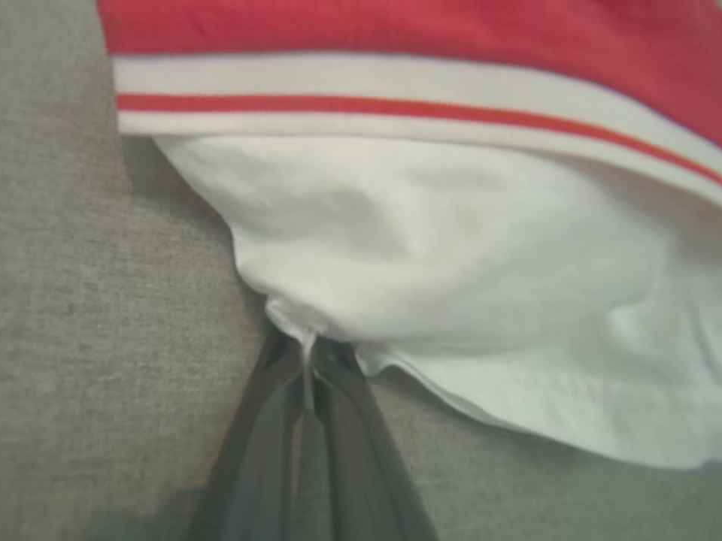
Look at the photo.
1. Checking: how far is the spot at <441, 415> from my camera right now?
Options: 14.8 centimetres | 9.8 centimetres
9.8 centimetres
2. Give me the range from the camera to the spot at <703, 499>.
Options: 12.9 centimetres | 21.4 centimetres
12.9 centimetres
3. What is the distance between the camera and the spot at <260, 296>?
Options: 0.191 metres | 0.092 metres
0.092 metres
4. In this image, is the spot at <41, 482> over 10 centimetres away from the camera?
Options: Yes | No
No
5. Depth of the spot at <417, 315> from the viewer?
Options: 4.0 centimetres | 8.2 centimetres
8.2 centimetres
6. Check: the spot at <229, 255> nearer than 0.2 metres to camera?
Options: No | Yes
Yes
